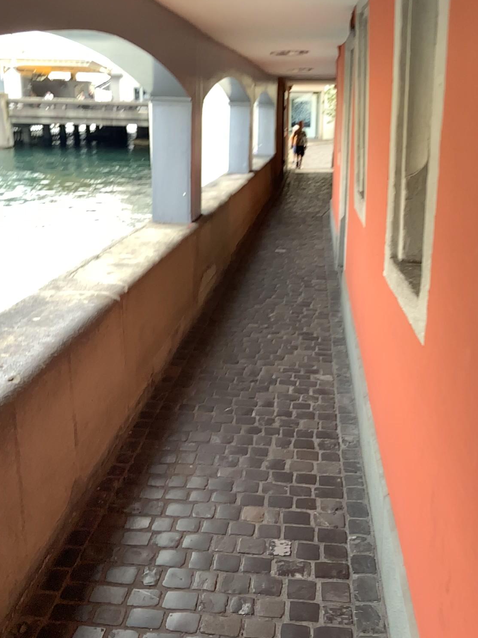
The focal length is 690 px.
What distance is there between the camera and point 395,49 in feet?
7.60

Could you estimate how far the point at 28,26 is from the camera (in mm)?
2008

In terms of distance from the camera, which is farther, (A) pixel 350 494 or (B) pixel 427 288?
(A) pixel 350 494

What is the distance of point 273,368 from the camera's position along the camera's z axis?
3990 millimetres

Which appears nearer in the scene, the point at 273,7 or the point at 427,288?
the point at 427,288

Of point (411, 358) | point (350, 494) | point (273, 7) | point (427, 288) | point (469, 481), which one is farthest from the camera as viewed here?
point (273, 7)

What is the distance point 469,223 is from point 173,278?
3.09 meters

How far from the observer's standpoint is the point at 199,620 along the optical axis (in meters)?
2.08

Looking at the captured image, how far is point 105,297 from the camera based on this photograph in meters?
3.01

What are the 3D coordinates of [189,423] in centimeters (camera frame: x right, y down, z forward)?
(-24, 50, 333)

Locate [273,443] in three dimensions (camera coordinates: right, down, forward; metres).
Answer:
(0.15, 0.56, 3.15)

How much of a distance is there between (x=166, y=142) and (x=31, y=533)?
323 centimetres

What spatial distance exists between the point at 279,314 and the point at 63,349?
265 cm

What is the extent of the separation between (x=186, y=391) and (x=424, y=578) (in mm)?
2201

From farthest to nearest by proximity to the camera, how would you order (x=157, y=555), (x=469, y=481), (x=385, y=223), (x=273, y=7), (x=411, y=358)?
(x=273, y=7), (x=385, y=223), (x=157, y=555), (x=411, y=358), (x=469, y=481)

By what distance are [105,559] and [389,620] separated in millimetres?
964

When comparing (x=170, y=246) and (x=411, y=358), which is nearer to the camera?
(x=411, y=358)

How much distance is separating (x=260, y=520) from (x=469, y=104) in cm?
178

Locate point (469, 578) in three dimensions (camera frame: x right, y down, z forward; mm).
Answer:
(385, 432, 1168)

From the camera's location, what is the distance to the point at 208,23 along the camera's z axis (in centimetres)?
440

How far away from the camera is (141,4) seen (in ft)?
10.2

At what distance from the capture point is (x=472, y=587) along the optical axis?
1.15 meters

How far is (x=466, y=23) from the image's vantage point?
1233mm
